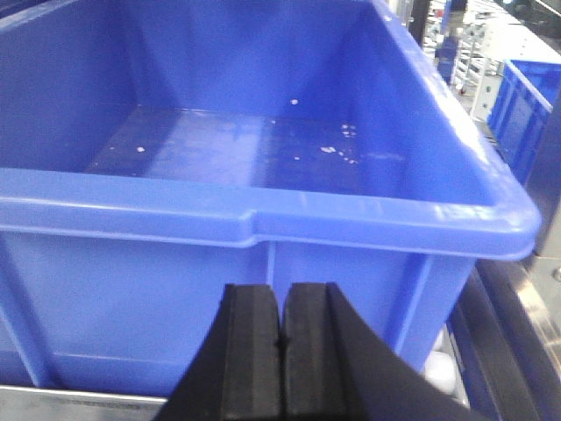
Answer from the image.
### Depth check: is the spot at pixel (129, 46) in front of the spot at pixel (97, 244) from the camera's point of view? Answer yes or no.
no

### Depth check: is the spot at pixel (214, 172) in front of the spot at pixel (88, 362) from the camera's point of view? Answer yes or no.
no

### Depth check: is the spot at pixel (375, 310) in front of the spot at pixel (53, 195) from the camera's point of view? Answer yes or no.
no

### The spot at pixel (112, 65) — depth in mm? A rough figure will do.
The spot at pixel (112, 65) sits about 545mm away.

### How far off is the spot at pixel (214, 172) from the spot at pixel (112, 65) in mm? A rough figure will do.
I'd say 194mm.

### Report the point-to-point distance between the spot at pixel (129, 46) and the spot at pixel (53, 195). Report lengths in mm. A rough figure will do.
Around 473mm.

